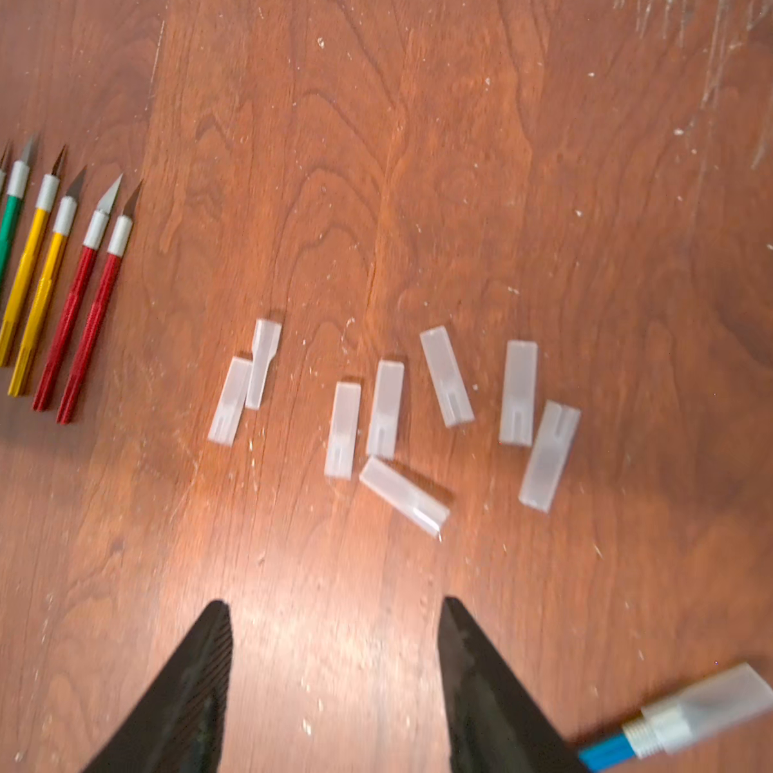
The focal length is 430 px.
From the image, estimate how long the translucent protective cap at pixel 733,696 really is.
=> Judging from the image, the translucent protective cap at pixel 733,696 is about 0.052 m long.
